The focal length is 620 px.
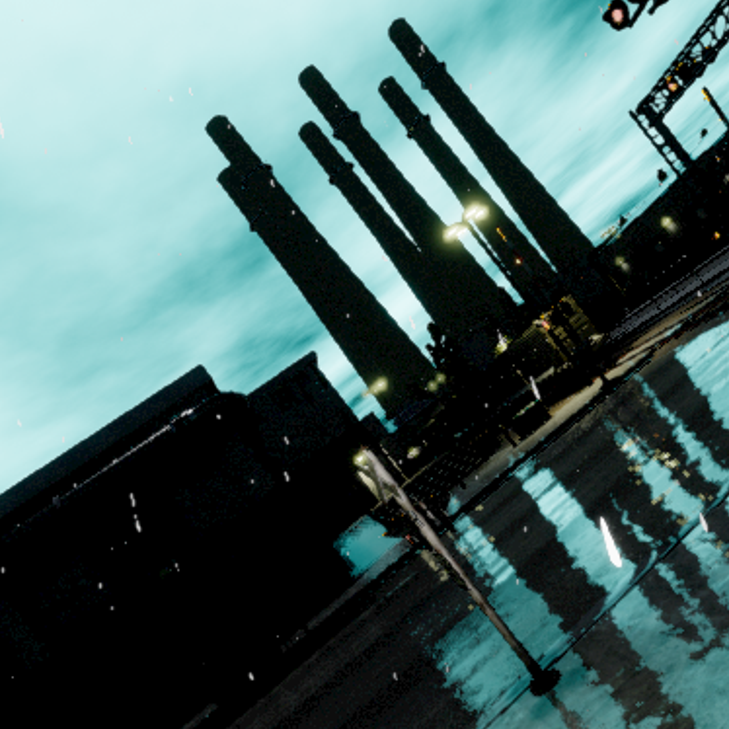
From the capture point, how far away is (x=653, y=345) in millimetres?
24703

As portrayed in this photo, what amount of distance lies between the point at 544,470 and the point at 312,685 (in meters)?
8.92

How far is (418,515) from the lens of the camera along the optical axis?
19.2 feet

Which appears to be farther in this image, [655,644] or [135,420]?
[135,420]

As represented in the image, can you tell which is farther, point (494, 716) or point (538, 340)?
point (538, 340)

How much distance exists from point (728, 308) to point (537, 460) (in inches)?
328

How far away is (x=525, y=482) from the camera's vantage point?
1868cm

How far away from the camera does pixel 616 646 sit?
5.22 meters

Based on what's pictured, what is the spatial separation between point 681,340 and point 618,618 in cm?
1930

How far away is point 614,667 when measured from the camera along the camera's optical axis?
16.1 feet

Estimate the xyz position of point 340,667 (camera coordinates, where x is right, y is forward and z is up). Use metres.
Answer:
(-0.54, 13.66, -7.00)

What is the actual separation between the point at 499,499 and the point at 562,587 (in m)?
10.9

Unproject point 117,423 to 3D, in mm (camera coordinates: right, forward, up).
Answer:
(-9300, 25084, -2520)

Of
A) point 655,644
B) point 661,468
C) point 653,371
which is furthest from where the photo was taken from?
point 653,371

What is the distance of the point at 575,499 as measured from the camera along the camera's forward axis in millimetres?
12269

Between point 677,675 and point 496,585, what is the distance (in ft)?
22.2

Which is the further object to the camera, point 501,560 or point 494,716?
point 501,560

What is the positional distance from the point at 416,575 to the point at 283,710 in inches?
207

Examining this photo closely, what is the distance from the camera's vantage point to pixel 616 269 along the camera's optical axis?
239 ft

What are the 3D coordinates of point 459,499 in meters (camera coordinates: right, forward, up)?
(3.85, 24.31, -5.58)

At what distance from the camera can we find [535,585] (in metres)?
9.22

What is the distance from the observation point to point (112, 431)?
24991 millimetres

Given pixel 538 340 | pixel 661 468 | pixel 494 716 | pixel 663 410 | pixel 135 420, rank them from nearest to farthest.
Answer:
pixel 494 716
pixel 661 468
pixel 663 410
pixel 135 420
pixel 538 340
